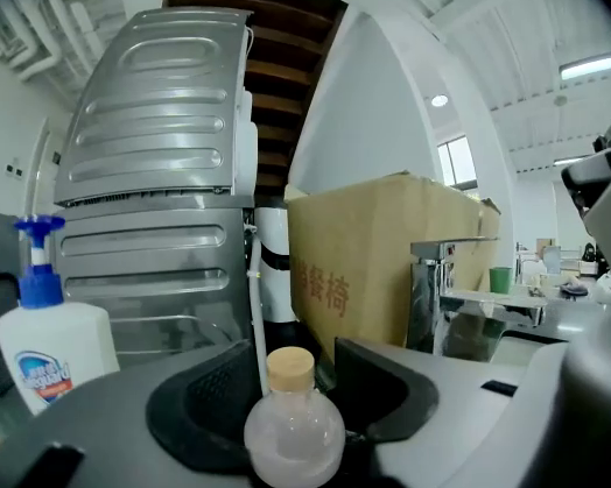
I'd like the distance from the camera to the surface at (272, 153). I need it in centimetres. 173.5 centimetres or so.
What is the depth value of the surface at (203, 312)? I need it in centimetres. About 32.3 centimetres.
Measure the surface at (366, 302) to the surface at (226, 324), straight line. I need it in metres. approx 0.300 metres
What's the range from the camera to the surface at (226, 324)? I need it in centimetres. Close to 34.4 centimetres.
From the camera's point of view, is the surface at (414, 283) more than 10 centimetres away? yes
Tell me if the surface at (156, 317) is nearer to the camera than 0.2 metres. no
